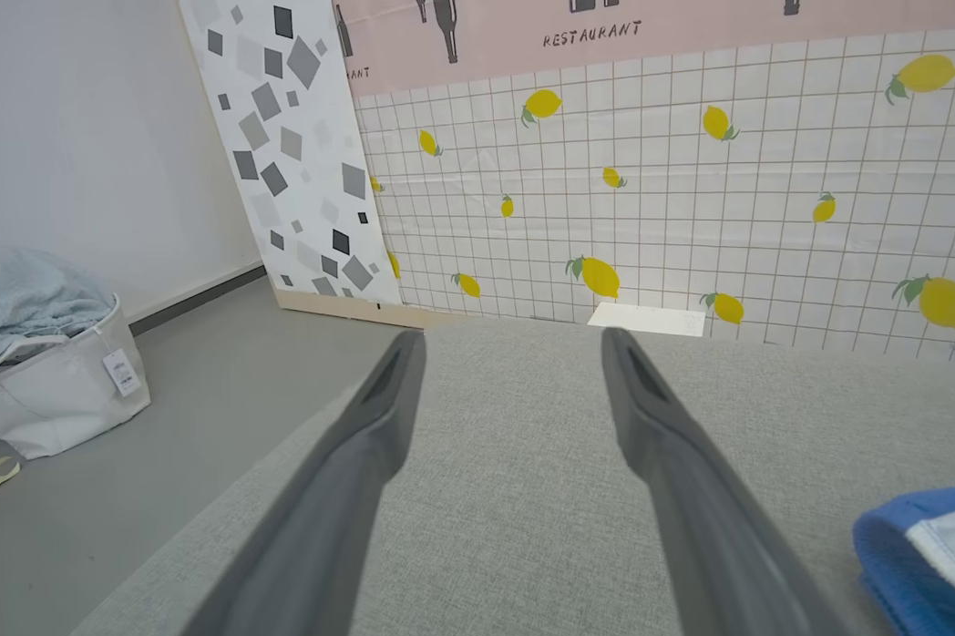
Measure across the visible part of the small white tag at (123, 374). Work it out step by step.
Real size: about 10.6 cm
Opposite edges: (111, 353), (133, 391)
Size in the image = sqrt((133 - 111)^2 + (391 - 353)^2) = 44 px
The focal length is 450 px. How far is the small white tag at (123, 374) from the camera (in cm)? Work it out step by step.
Depth = focal length * real size / size in the image = 450 * 10.6 / 44 = 108.4 cm
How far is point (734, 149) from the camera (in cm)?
76.0
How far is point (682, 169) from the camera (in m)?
0.810
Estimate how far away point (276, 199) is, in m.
1.321
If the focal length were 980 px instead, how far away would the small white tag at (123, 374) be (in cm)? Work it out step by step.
Depth = focal length * real size / size in the image = 980 * 10.6 / 44 = 236.1 cm
